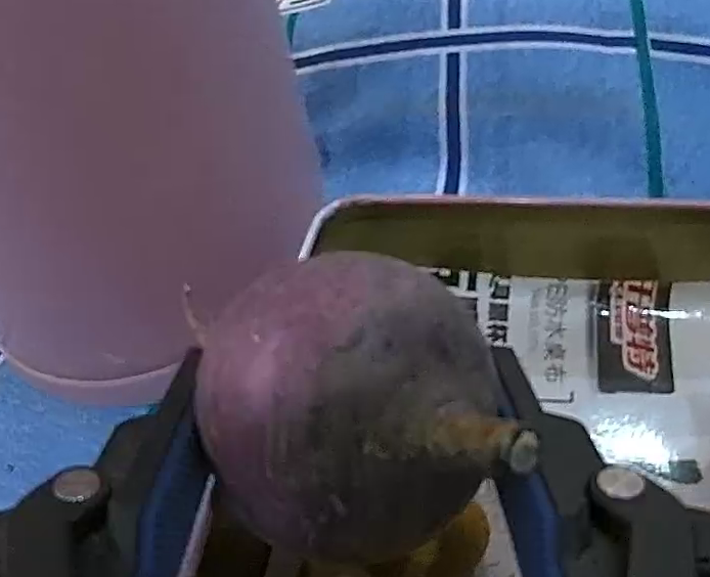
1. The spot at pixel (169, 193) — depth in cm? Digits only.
15.1
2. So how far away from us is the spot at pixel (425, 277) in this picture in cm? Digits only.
10.0
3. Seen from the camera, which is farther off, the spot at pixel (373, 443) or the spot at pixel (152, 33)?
spot at pixel (152, 33)
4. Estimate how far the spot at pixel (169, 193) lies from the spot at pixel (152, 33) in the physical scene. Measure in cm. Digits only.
4.1
